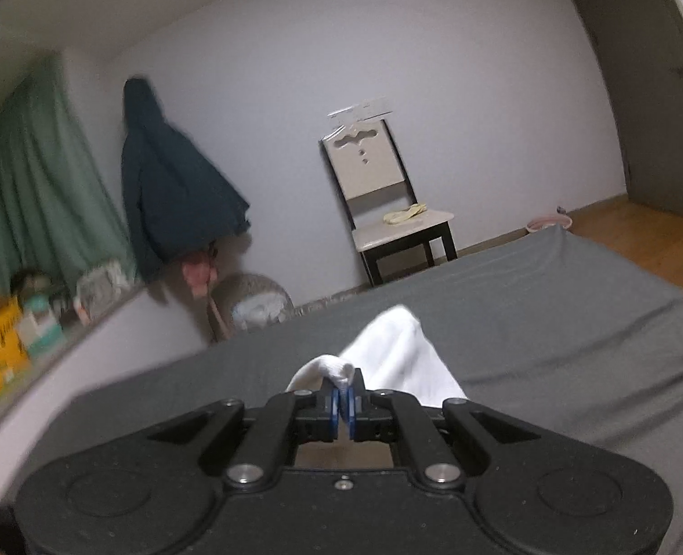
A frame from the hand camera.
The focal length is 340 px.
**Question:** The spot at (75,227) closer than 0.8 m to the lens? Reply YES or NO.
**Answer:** NO

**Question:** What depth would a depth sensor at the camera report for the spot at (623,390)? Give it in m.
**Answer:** 0.23 m

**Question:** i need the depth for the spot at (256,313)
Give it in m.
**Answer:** 1.45 m

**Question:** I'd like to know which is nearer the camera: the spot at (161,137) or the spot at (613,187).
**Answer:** the spot at (161,137)

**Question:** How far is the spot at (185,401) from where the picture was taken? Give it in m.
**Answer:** 0.49 m

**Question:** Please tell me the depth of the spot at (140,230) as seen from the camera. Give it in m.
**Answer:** 1.26 m

